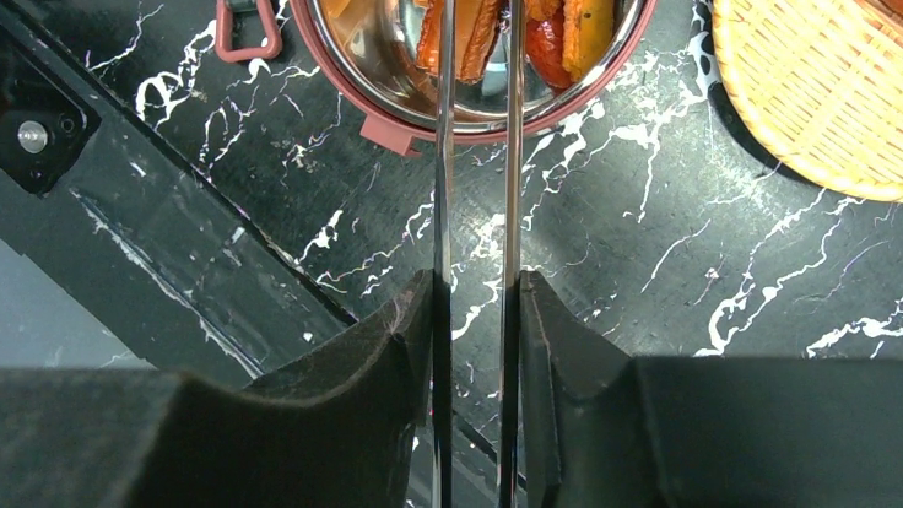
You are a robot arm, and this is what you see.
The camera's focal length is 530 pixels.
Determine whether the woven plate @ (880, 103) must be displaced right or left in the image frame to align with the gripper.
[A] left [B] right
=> A
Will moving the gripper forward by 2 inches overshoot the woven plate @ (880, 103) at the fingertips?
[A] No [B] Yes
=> A
